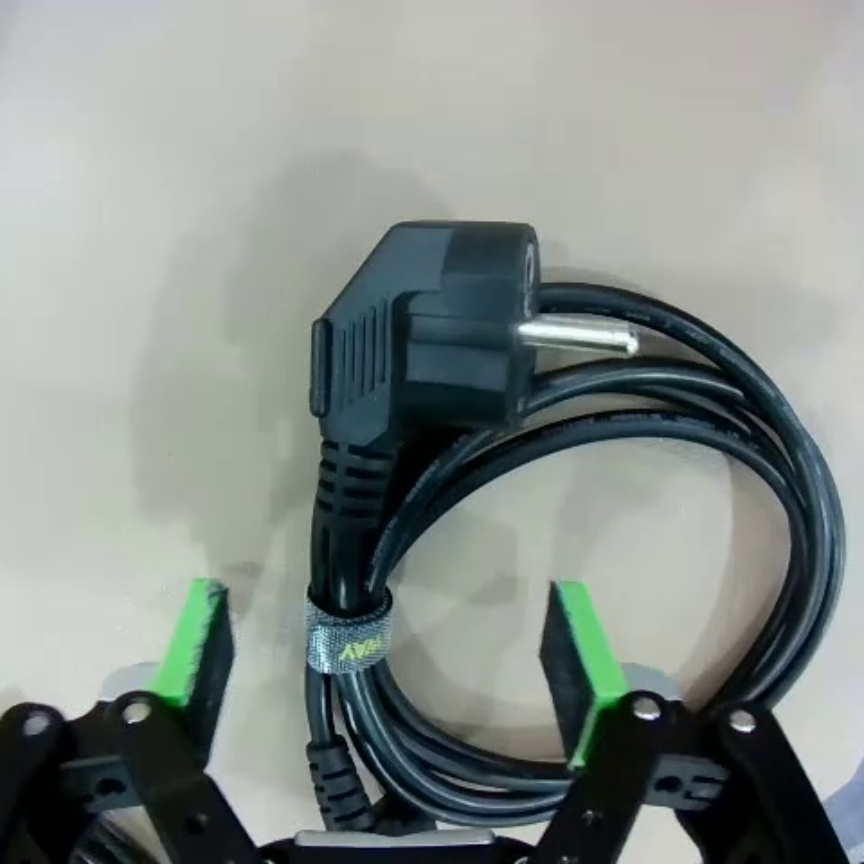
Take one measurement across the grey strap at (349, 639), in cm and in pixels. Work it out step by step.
Physical span ~ 1.9 cm
Endpoints: (306, 639), (389, 639)
Apparent span = 389 - 306 = 83 px
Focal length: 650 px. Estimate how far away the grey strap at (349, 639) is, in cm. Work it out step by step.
Distance = focal length * physical span / apparent span = 650 * 1.9 / 83 = 14.9 cm
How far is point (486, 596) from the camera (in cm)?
15.6
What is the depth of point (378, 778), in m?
0.160
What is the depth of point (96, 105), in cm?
11.4
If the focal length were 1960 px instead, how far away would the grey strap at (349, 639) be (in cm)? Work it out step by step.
Distance = focal length * physical span / apparent span = 1960 * 1.9 / 83 = 44.9 cm
